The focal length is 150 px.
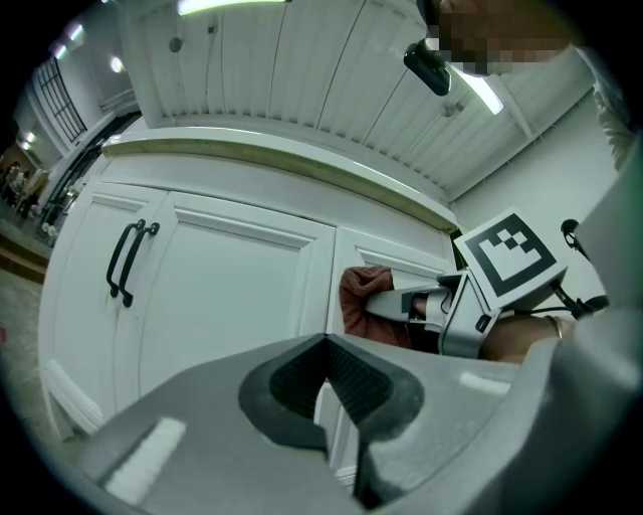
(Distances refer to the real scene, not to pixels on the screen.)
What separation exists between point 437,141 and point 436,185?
36.74 inches

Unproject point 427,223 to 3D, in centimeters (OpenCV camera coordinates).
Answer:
(26.7, -8.9, 33.5)

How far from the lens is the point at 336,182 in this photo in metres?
0.271

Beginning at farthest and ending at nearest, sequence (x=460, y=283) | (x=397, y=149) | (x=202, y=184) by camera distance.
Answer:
(x=397, y=149), (x=202, y=184), (x=460, y=283)

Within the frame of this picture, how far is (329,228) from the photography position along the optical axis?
23.7 cm

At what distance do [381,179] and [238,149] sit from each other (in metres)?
0.275

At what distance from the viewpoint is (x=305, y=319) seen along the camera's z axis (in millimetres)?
184

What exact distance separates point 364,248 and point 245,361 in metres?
0.216

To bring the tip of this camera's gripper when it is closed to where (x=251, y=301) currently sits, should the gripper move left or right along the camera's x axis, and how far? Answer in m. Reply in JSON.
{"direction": "left", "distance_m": 0.097}

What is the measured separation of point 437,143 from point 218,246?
2.827 metres

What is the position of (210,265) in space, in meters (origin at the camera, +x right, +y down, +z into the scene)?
(-0.147, 0.008, 0.173)

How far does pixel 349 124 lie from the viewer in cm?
167.8

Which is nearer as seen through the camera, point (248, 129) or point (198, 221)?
point (198, 221)

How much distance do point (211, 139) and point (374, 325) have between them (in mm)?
389

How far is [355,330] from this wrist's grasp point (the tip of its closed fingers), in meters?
0.073

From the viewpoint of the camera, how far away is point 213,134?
194mm

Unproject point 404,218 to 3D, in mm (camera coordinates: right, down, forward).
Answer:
(184, -90, 310)

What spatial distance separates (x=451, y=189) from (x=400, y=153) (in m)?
1.282

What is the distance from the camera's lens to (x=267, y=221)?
0.693 feet

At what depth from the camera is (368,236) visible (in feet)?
0.814

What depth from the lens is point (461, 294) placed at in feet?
0.272

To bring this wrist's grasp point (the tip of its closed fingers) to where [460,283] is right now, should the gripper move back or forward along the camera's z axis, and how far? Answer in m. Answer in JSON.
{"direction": "back", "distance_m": 0.024}

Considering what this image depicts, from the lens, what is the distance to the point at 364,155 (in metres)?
1.940

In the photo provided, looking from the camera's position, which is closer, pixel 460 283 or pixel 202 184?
pixel 460 283

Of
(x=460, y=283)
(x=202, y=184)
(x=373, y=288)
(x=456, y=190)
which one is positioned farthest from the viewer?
(x=456, y=190)

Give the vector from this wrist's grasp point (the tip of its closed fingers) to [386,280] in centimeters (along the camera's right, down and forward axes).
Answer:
(6.8, -2.8, 6.1)

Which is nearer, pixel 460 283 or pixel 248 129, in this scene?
pixel 460 283
